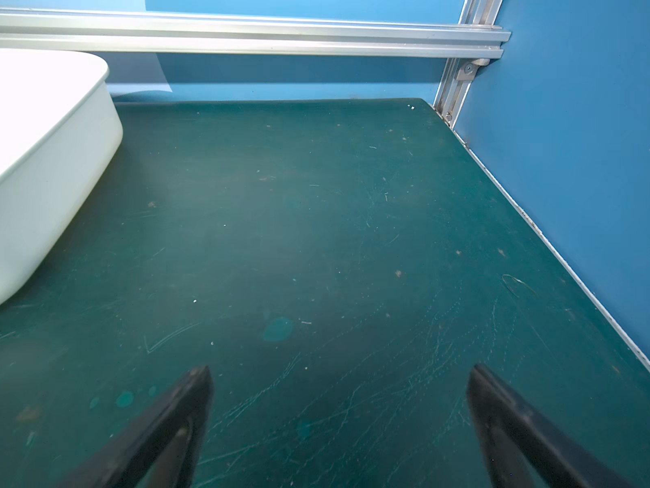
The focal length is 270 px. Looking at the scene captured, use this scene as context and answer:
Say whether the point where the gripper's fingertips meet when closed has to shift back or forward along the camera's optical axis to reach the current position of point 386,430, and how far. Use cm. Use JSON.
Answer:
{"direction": "forward", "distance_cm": 6.2}

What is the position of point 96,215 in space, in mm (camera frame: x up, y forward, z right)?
(24, 242, -197)

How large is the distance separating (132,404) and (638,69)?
0.438 metres

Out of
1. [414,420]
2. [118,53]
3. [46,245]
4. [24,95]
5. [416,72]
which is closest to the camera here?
[414,420]

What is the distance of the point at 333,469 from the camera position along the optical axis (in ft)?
0.478

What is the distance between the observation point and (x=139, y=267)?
213 millimetres

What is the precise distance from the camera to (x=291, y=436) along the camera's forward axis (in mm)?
154

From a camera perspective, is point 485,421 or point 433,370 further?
point 433,370

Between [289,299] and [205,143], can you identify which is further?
[205,143]

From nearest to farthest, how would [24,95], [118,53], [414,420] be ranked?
[414,420], [24,95], [118,53]

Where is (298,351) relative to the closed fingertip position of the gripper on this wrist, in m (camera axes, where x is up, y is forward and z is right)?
(-0.018, 0.087, -0.020)

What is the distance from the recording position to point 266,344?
18.5 centimetres

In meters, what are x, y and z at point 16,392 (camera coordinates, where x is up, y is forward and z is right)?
(-0.077, 0.159, -0.171)

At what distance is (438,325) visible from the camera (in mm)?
201

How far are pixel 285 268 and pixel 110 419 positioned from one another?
5.12 inches

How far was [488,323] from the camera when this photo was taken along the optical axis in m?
0.205

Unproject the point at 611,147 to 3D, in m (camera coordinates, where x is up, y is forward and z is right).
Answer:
(0.082, 0.241, 0.264)

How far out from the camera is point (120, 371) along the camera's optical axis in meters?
0.169

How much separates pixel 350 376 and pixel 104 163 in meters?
0.283

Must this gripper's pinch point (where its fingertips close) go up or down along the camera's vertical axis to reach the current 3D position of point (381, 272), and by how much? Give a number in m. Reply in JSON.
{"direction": "up", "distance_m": 0.026}

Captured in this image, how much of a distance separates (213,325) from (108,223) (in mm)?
135

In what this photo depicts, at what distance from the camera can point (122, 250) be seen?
221 mm

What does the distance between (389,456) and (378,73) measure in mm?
434

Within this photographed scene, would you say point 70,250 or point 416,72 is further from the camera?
point 416,72

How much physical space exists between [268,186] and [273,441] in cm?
20.8

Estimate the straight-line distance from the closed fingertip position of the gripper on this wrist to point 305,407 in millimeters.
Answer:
79

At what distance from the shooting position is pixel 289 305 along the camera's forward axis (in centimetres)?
20.3
